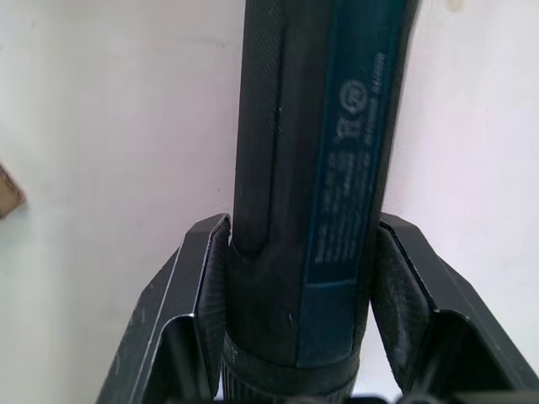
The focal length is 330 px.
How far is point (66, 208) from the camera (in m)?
0.100
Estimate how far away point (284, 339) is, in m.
0.075
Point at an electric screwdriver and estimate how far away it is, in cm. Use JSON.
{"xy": [322, 63], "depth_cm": 6.0}
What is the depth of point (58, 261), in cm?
10.4
